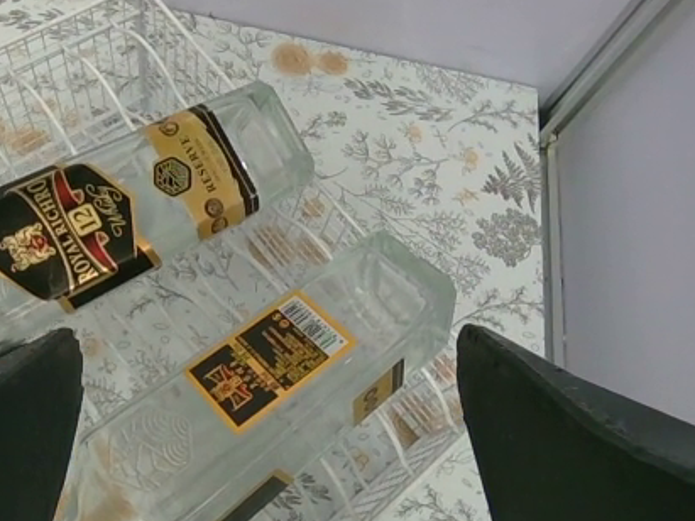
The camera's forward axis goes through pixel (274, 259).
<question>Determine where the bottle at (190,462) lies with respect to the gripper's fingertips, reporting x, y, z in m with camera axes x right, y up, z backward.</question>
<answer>(-0.035, -0.069, -0.138)</answer>
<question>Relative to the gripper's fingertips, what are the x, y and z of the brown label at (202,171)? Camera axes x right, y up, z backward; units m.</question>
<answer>(-0.033, 0.061, -0.168)</answer>
